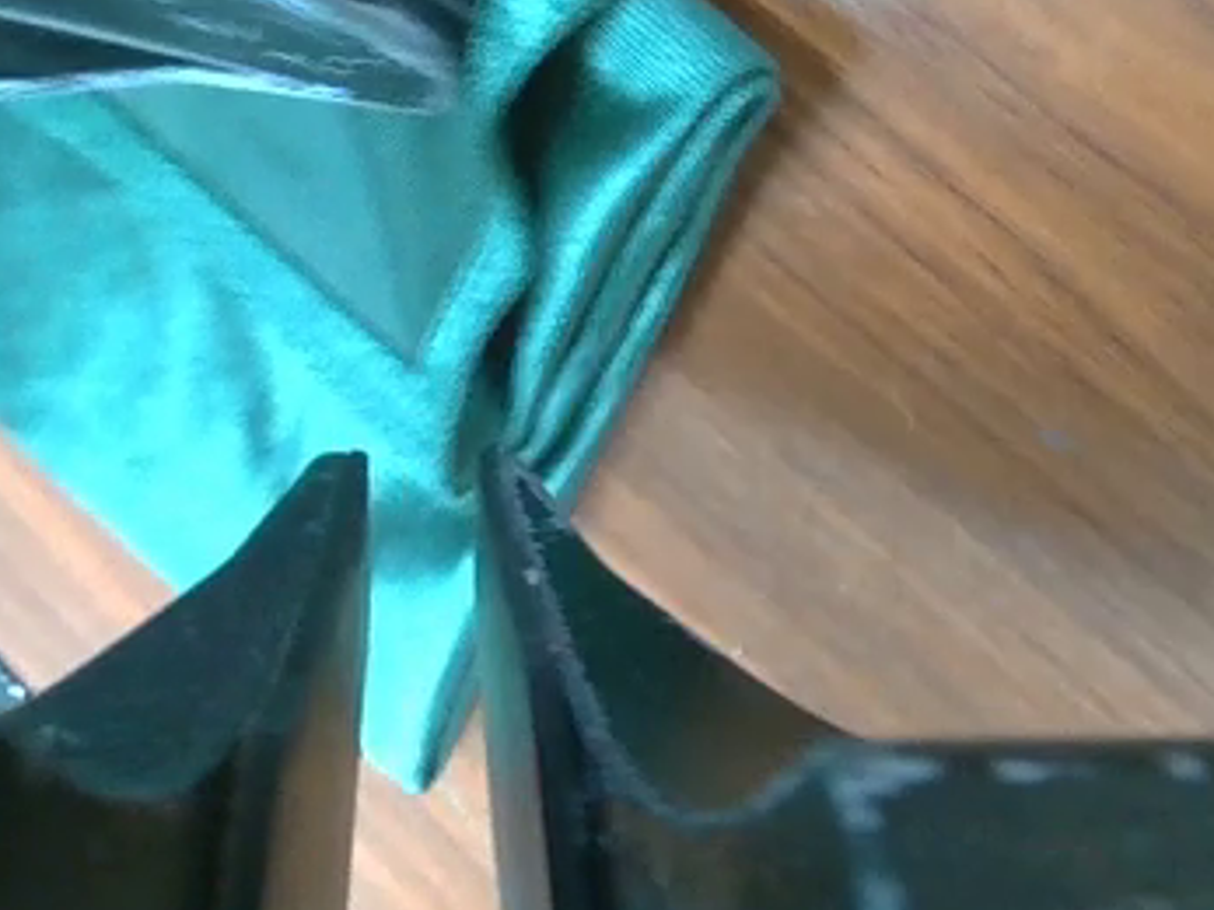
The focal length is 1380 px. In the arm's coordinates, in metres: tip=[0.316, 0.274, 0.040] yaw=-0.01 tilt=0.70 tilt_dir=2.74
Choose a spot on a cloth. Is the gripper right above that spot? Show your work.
Cloth: at (197, 288)
Where the gripper would land: (528, 382)
Offset right in the picture: about -0.065 m
Offset up in the picture: about -0.019 m (measured in the arm's xy plane; from this camera angle, the point appears above the landing spot)
Picture right, in the arm's axes = (cos(yaw), sin(yaw)) = (cos(-0.01), sin(-0.01)) = (1.000, -0.010)
Picture up, in the arm's axes = (-sin(yaw), cos(yaw)) = (0.010, 1.000)
Move = offset right * picture right + offset up * picture up = -0.065 * (1.000, -0.010) + (-0.019) * (0.010, 1.000) = (-0.065, -0.018) m
Goal = tip + move = (0.316, 0.274) + (-0.065, -0.018) = (0.251, 0.256) m
Length of the move = sqrt((-0.065)^2 + (-0.018)^2) = 0.067 m
Lined up (within 0.02 m)? 0.067 >= 0.02, so no
